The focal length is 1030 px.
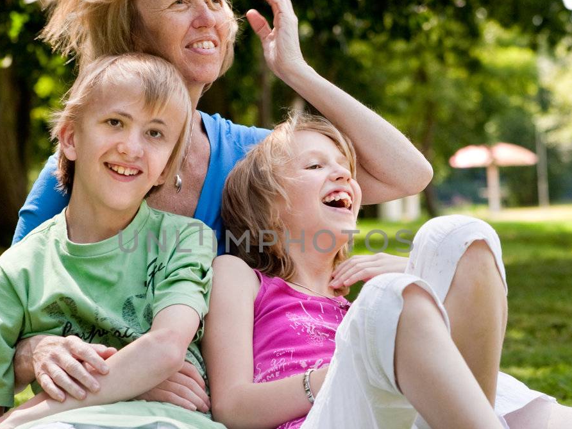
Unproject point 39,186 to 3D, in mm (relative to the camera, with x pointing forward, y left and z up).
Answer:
(3437, 824, 92)

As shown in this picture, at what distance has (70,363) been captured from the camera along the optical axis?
105 inches

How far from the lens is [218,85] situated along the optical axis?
40.3 ft

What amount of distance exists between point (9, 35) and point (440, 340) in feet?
28.0

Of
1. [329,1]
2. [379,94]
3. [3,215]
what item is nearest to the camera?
[329,1]

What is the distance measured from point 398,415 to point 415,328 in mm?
232

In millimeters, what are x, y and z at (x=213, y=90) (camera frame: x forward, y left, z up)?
(12263, 864, 1473)

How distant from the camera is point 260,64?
1525cm

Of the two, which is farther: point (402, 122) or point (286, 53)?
point (402, 122)

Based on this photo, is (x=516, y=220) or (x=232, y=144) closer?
(x=232, y=144)

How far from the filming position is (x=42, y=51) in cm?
1050

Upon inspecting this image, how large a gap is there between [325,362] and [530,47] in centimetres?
1098

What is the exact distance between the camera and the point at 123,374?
8.84ft

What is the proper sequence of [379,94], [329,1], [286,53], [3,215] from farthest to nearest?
1. [379,94]
2. [3,215]
3. [329,1]
4. [286,53]

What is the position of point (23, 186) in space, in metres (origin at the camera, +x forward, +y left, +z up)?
(15.17, 3.87, 0.41)

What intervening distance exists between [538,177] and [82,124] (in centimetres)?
5312

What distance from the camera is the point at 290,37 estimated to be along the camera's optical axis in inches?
138

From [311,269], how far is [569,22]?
10268mm

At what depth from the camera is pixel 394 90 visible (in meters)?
25.8

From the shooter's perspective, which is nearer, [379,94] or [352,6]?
[352,6]

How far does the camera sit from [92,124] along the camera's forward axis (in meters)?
2.99

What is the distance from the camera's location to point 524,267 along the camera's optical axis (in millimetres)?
12531

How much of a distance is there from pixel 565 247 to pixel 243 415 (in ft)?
44.9
